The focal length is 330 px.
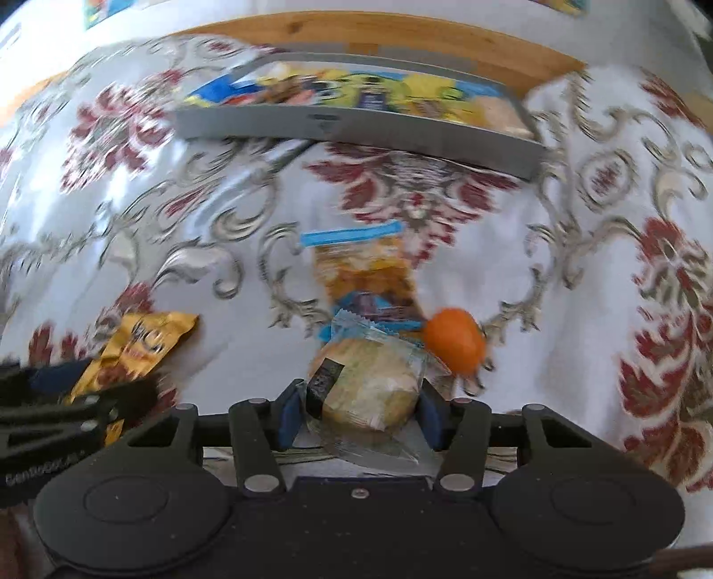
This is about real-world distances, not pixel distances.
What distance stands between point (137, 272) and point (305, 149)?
0.174 metres

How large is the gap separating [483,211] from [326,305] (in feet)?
0.420

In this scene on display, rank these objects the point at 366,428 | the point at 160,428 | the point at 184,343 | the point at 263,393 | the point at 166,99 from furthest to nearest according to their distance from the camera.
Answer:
the point at 166,99
the point at 184,343
the point at 263,393
the point at 366,428
the point at 160,428

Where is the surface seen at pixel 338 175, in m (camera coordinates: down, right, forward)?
(-0.102, -0.018, 0.244)

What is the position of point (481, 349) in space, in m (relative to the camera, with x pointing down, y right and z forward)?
(0.022, 0.062, 0.164)

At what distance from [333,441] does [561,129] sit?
1.139 ft

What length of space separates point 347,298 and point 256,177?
0.439ft

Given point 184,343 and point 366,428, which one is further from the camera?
point 184,343

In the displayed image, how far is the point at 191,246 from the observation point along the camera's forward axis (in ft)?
0.678

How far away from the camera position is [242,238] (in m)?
0.217

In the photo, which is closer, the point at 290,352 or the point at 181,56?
the point at 290,352

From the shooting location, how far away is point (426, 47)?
1.185 feet

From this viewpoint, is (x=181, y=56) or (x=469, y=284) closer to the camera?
(x=469, y=284)

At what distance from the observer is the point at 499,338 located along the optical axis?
0.626 feet

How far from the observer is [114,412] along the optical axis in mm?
116

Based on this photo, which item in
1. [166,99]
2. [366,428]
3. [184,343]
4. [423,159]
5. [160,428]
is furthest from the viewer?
[166,99]

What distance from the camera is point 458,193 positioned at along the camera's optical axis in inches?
8.86

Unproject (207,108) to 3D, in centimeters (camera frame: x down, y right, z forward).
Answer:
(-18.8, -14.6, 25.0)

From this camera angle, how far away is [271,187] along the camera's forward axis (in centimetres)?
23.8

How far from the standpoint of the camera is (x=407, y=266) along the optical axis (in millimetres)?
220

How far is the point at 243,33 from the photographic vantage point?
1.219ft

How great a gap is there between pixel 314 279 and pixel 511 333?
0.433ft

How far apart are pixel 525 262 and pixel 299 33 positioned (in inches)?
18.34
